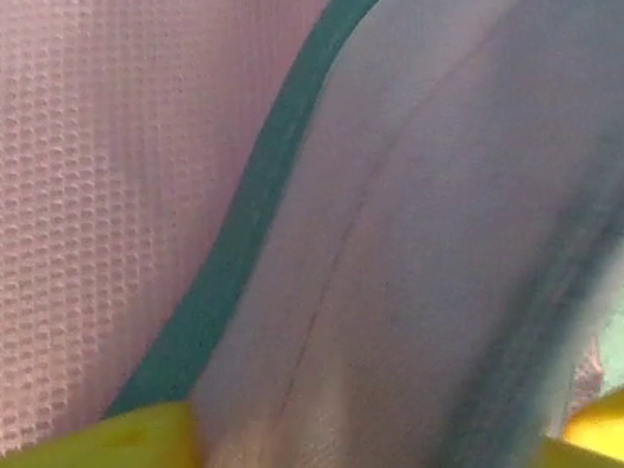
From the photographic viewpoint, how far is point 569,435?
14.3 centimetres

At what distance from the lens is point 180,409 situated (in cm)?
8.8

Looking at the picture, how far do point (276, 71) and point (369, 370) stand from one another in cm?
7.0

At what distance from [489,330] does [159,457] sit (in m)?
0.040

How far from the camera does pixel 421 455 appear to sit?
0.075m

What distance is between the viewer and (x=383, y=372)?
8.3 cm

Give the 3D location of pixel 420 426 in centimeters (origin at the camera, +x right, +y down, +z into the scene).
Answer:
(1.2, 2.2, 7.6)

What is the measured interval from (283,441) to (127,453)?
2.3 cm

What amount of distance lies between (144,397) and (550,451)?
0.205 ft

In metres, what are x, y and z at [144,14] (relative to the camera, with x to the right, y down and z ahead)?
(-0.032, -0.042, 0.123)

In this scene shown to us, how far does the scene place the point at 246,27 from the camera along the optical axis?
0.131 m

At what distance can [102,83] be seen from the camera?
0.386ft

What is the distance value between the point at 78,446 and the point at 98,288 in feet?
0.123

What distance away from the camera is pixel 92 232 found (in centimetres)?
11.1

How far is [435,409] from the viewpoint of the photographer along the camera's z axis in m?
0.075

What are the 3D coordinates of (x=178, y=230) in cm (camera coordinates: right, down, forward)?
(-2.4, -0.1, 11.7)

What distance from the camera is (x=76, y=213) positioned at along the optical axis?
111mm
